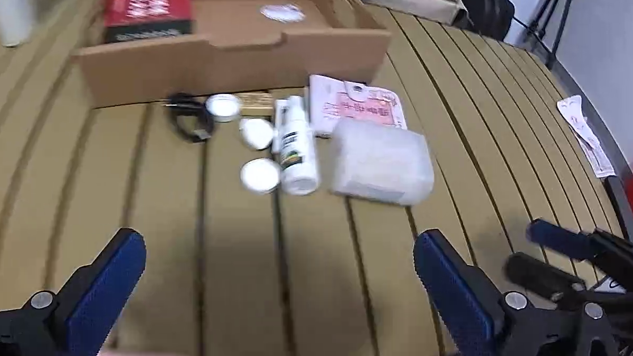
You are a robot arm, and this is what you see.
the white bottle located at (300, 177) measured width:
2.7 centimetres
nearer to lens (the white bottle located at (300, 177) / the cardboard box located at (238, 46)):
The white bottle
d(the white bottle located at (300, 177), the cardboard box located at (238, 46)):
12.7 centimetres
